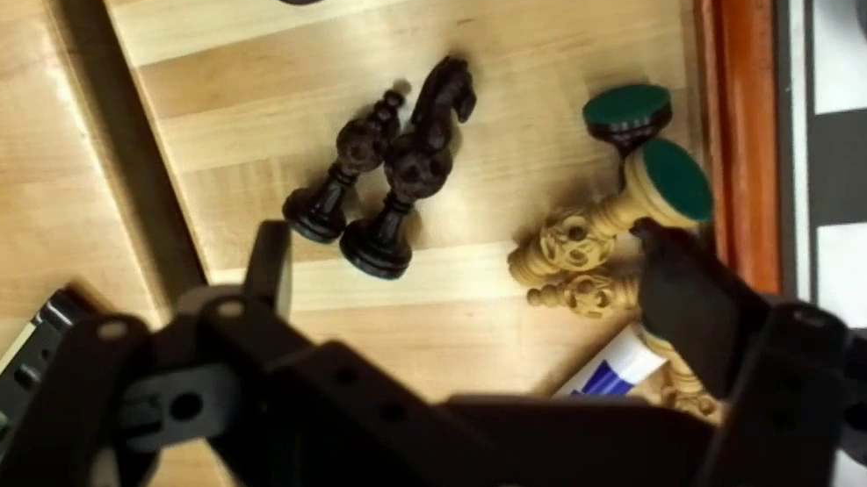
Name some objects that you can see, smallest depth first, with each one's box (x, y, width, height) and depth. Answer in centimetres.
1. beige wooden chess piece: [508, 139, 204, 147], 20.2 cm
2. black pawn chess piece: [582, 83, 91, 77], 21.2 cm
3. black bishop chess piece: [340, 57, 136, 222], 24.3 cm
4. beige wooden chess piece: [527, 270, 196, 155], 24.6 cm
5. white and blue tube: [555, 322, 112, 74], 25.5 cm
6. black pawn chess piece: [282, 90, 122, 154], 26.5 cm

